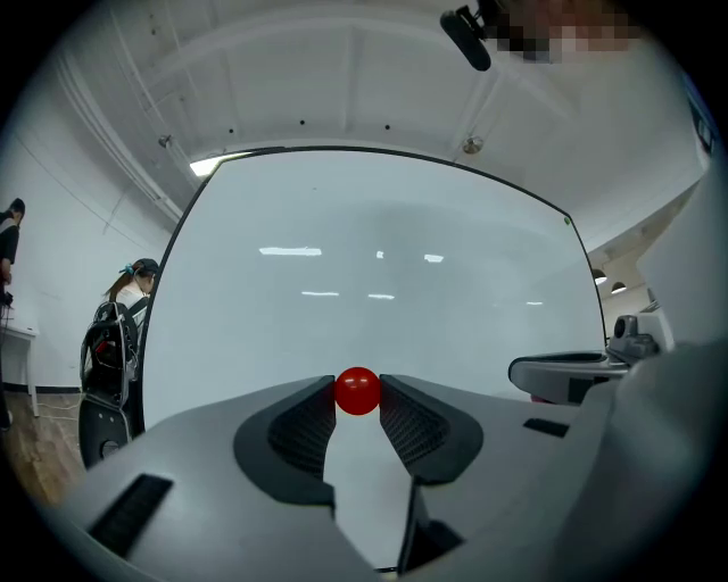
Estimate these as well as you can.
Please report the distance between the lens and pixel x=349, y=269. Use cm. around 24.3 centimeters
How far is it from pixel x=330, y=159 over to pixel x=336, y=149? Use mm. around 47 millimeters
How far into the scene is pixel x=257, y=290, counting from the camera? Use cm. around 22.5 centimeters
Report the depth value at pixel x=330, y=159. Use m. around 0.318 meters
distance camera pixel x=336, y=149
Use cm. around 33.2 centimeters
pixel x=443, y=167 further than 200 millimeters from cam yes
